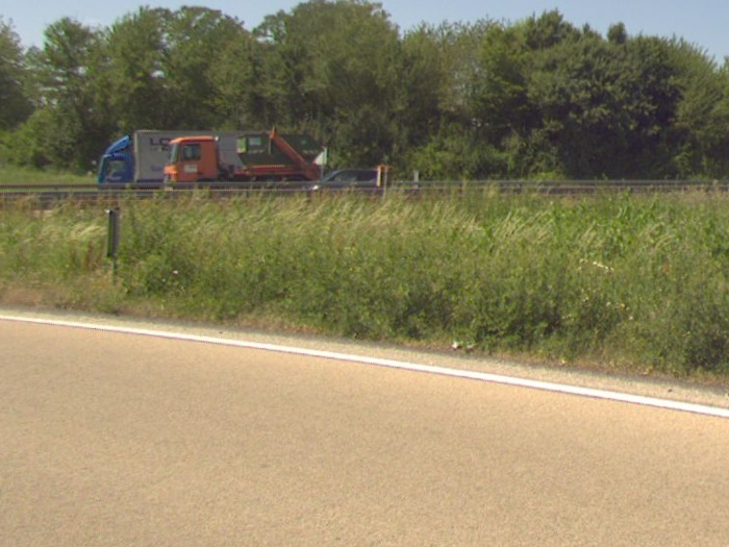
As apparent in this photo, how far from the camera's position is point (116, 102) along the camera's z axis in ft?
275

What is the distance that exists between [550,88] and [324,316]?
69.4 metres

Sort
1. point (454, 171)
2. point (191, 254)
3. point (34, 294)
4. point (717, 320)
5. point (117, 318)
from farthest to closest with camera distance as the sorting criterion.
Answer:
point (454, 171) > point (34, 294) > point (191, 254) > point (117, 318) > point (717, 320)

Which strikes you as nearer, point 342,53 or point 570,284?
point 570,284

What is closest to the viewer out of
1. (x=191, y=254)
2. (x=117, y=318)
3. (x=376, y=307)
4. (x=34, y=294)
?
(x=376, y=307)

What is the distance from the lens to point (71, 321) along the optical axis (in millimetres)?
10680

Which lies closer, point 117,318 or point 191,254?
point 117,318

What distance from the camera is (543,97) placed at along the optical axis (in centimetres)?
7588

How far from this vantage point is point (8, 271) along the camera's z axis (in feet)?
46.3

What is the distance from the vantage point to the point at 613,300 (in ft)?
26.1

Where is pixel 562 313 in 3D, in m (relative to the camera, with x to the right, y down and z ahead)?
(1.52, 0.31, 7.97)

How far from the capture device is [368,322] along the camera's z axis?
867 cm

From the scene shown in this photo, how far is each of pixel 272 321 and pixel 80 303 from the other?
262cm

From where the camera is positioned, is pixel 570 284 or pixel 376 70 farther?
pixel 376 70

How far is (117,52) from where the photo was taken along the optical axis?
3298 inches

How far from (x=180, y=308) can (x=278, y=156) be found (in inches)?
1539

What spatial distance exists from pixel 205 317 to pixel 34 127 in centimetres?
7994

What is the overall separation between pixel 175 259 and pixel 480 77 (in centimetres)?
6924

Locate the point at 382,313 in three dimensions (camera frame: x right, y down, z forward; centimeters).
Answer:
(18, 33, 908)

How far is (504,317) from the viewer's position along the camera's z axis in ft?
26.5

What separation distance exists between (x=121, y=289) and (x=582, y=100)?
223 ft

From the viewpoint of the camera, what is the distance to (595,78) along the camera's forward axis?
76011 mm

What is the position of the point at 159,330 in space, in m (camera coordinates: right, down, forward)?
(-1.71, 0.46, 9.79)
